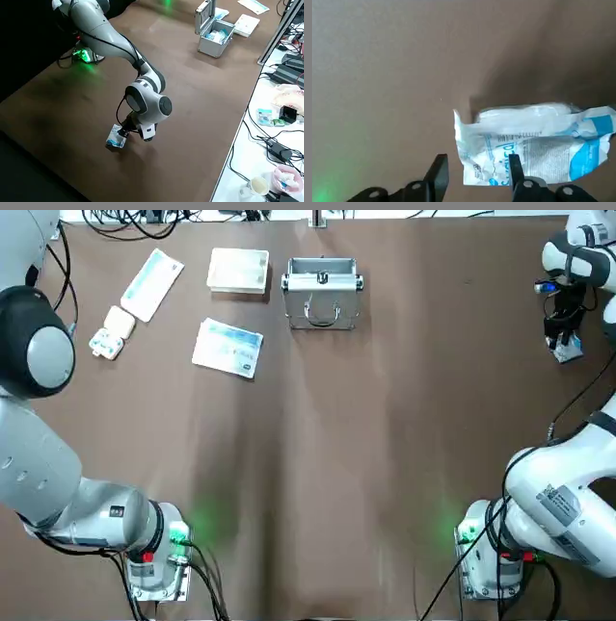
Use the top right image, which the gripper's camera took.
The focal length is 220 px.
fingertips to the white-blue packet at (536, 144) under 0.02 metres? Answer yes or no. No
